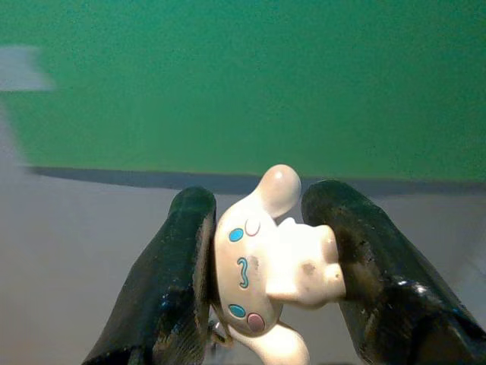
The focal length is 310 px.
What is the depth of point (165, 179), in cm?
35.2
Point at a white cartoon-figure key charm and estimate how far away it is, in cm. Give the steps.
Location: (270, 265)
Edges: (215, 268), (337, 263)
Size in the image = √((337 − 215)² + (268 − 263)²) = 122 px
Actual size ≈ 3.0 cm
Distance from the camera = focal length × actual size ÷ size in the image = 310 × 3.0 ÷ 122 = 7.6 cm
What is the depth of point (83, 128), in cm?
32.8
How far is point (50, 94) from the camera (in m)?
0.313
